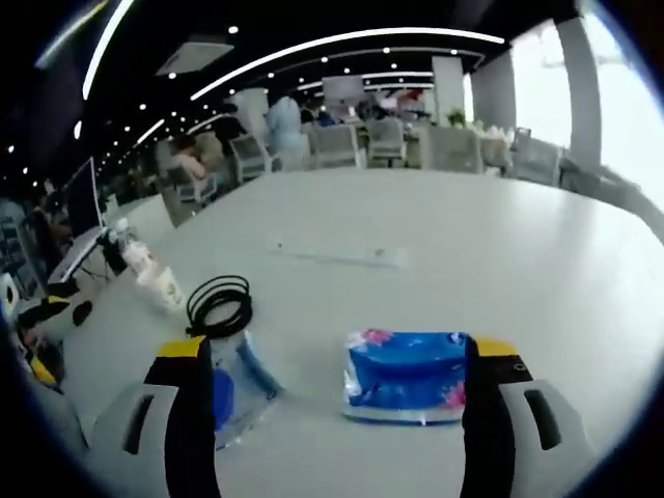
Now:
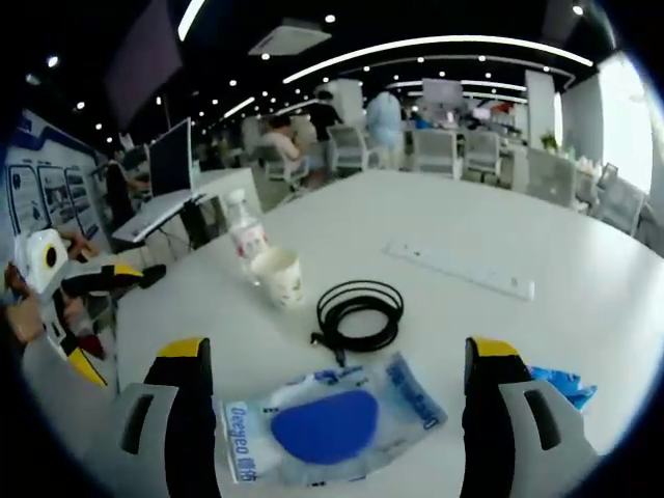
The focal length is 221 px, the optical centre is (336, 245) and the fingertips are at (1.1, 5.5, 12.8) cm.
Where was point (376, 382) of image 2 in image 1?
[229, 361]
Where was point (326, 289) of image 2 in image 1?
[194, 290]
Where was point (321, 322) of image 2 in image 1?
[191, 318]
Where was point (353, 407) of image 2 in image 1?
[215, 385]
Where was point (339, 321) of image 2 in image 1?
[206, 314]
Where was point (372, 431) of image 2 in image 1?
[230, 405]
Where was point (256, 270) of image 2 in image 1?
[142, 283]
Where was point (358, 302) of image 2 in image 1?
[220, 296]
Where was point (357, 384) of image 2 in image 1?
[216, 364]
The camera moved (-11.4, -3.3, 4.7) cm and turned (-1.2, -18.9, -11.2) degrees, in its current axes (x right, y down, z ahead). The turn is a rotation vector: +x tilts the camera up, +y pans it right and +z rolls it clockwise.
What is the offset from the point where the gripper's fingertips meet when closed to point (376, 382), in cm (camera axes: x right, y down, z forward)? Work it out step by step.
In image 1: (229, 361)
Lens distortion: too large to triangulate
Depth ≈ 19.7 cm
Right of the camera ≈ 4.2 cm
Down from the camera ≈ 14.4 cm
Offset = (right, down, depth) − fingertips = (4.2, 14.4, 19.7) − (1.1, 5.5, 12.8) = (3.1, 8.9, 6.9) cm
Between the fingers? no
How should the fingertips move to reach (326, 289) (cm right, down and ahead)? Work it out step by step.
In image 1: (194, 290)
Lens distortion: too large to triangulate
Depth ≈ 35.2 cm
Right of the camera ≈ -1.6 cm
Down from the camera ≈ 7.3 cm
Offset = (right, down, depth) − fingertips = (-1.6, 7.3, 35.2) − (1.1, 5.5, 12.8) = (-2.7, 1.8, 22.4) cm
Between the fingers? no
